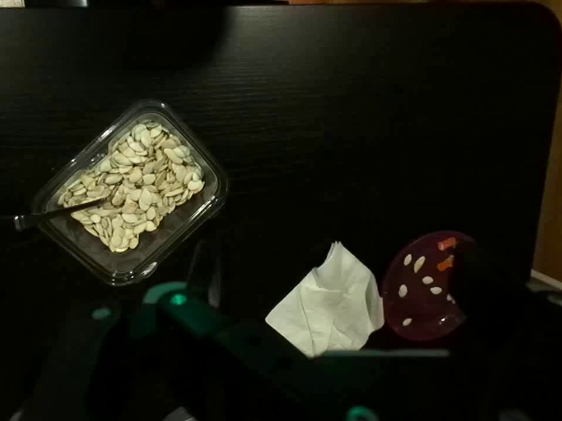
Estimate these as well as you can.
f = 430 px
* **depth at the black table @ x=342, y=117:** 58.3 cm
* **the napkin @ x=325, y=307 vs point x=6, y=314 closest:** Point x=6, y=314
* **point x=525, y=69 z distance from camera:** 65.7 cm
